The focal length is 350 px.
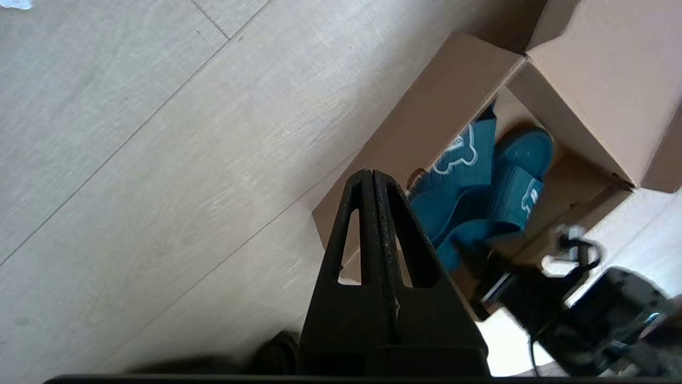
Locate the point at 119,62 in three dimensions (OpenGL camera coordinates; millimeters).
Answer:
(-204, 124, -319)

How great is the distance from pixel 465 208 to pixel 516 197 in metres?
0.065

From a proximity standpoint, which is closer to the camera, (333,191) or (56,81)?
(56,81)

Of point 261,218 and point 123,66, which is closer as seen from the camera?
point 123,66

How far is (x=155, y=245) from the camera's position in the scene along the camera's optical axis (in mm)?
439

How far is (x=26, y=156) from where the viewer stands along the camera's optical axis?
1.129 ft

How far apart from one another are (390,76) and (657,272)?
943mm

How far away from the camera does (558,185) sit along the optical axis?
514mm

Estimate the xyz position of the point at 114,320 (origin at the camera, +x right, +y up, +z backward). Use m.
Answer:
(-0.319, -0.175, -0.489)

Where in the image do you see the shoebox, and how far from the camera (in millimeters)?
(426, 122), 362 millimeters

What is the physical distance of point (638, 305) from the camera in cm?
32.7

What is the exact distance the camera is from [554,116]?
0.406 metres

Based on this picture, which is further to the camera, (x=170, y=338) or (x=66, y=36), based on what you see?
(x=170, y=338)

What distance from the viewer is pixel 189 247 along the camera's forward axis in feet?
1.492

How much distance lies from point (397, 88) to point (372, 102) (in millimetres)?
33

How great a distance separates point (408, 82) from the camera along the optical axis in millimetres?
406

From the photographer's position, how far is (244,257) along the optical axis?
48.8 cm

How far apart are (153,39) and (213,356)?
1.624ft
